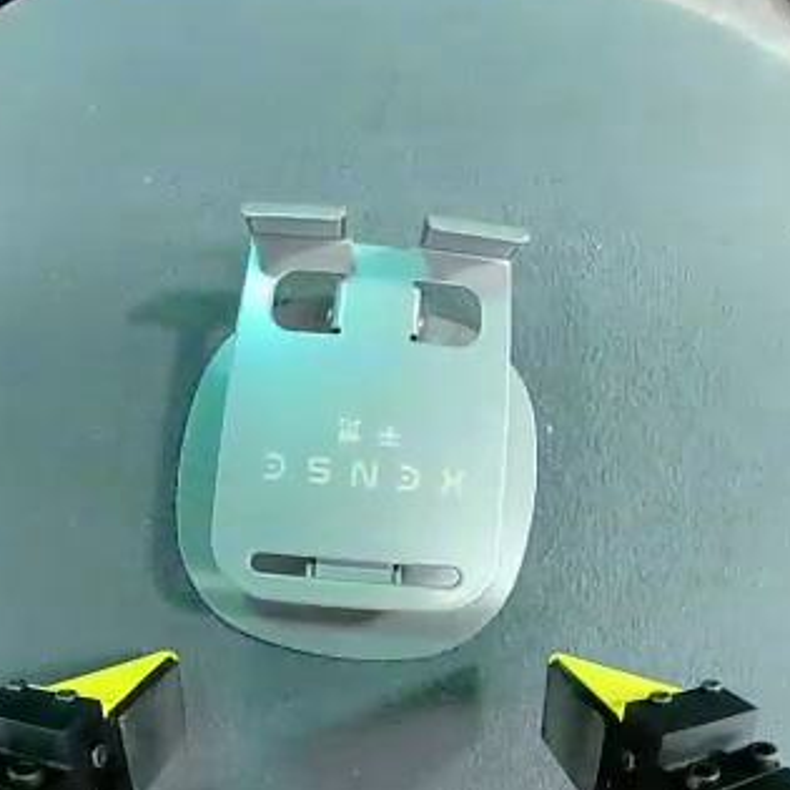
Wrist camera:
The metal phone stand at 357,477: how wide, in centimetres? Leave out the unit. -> 8.3
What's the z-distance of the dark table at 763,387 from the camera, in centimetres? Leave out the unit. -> 12.9
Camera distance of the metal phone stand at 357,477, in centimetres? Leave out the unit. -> 10.4
